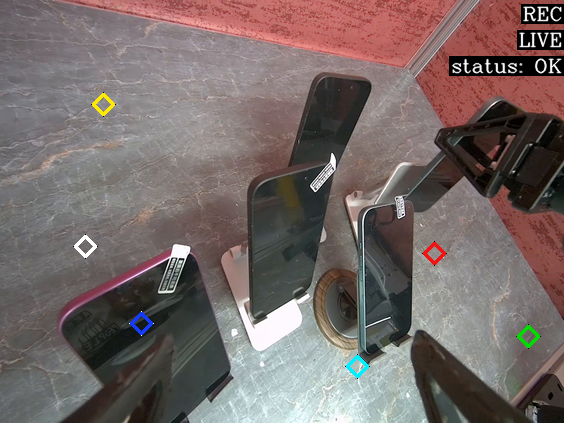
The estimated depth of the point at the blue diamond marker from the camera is 14.8 cm.
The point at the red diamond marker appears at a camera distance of 41.7 cm.
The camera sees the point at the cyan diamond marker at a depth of 29.2 cm.
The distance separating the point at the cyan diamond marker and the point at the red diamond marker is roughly 24.6 cm.
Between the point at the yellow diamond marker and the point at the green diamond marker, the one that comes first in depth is the point at the yellow diamond marker.
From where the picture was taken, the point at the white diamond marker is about 25.4 cm away.
